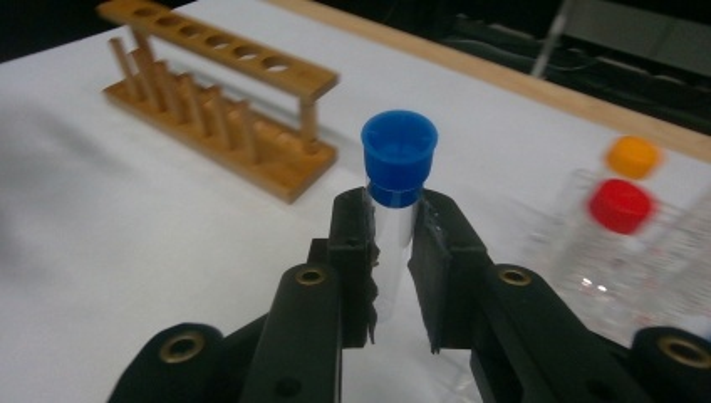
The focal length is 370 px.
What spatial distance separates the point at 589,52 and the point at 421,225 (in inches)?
88.38

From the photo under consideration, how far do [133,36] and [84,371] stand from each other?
28.9 cm

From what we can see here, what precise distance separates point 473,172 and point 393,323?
16.7cm

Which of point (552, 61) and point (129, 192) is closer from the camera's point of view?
point (129, 192)

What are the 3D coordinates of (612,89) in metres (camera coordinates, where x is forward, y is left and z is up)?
(1.658, -1.184, 0.509)

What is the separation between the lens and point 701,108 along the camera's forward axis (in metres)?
1.59

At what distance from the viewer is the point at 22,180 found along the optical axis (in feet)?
0.96

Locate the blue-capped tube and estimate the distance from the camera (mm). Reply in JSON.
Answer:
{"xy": [396, 180], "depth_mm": 73}

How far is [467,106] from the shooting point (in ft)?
1.32

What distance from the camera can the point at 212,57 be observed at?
283 mm

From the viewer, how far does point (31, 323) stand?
218mm

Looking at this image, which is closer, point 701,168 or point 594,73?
point 701,168

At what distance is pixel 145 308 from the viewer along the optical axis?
0.746 feet

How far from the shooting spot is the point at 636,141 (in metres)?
0.17

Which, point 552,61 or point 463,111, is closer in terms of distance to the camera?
point 463,111

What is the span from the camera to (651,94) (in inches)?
64.86

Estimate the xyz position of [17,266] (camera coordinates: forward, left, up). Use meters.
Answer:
(0.242, 0.226, -0.044)

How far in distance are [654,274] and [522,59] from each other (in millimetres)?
1906
